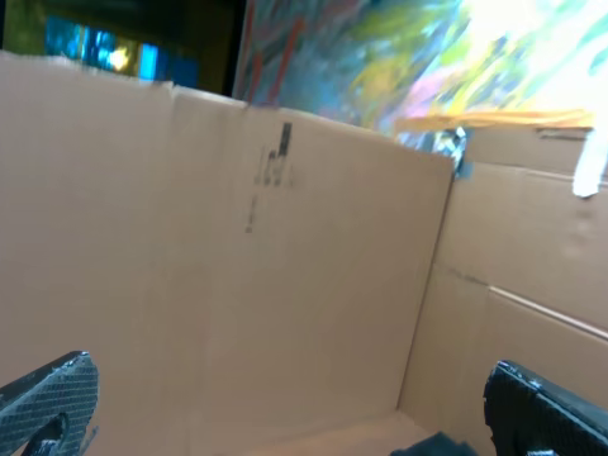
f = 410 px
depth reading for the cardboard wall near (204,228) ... 76 centimetres.
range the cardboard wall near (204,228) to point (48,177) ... 26 centimetres.
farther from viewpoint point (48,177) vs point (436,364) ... Point (436,364).
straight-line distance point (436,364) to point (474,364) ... 12 centimetres.
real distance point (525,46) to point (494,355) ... 78 centimetres.
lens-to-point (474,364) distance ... 108 centimetres.
